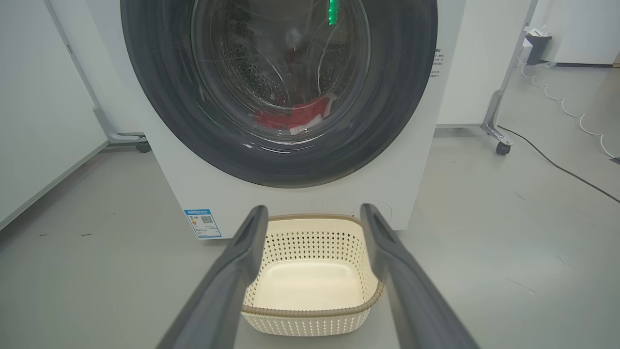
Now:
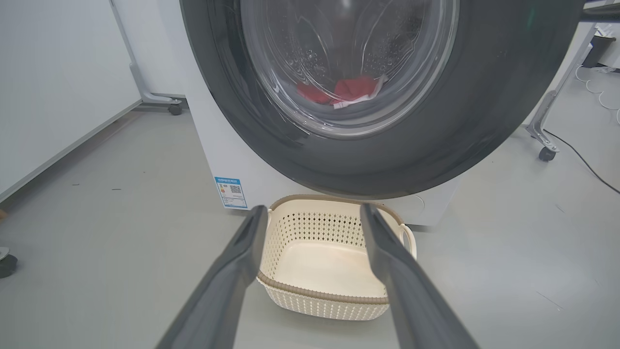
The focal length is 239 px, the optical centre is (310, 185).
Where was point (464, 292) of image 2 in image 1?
[441, 290]
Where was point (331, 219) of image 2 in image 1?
[305, 236]
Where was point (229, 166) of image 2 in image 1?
[198, 197]
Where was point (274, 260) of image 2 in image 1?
[253, 286]
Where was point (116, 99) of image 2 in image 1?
[81, 143]
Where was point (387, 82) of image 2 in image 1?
[336, 100]
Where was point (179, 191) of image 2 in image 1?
[152, 228]
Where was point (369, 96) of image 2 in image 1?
[322, 115]
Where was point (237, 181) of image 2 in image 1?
[207, 211]
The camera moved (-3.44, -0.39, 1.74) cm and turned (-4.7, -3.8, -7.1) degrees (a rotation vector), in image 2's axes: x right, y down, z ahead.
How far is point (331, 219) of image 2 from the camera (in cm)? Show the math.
In image 1: (305, 236)
Lens distortion: small
Without the rotation = (305, 236) rotated by (4.7, 3.8, 7.1) degrees = (316, 216)
Parallax in x = 316 − 331 = -15 px
Pixels from centre = 316 − 310 = 6 px
Depth = (focal length × move right − pixels from centre × move ahead) / parallax = (239 × (-3.44) − 6 × 1.74) / (-15) = (-822.16 − 10.44) / (-15) = -832.6 / (-15) = 55.5 cm
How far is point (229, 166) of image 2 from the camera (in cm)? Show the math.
In image 1: (198, 197)
Lens distortion: small
Without the rotation = (198, 197) rotated by (4.7, 3.8, 7.1) degrees = (217, 165)
Parallax in x = 217 − 229 = -12 px
Pixels from centre = 217 − 310 = -93 px
Depth = (focal length × move right − pixels from centre × move ahead) / parallax = (239 × (-3.44) − (-93) × 1.74) / (-12) = (-822.16 − (-161.82)) / (-12) = -660.34 / (-12) = 55.0 cm
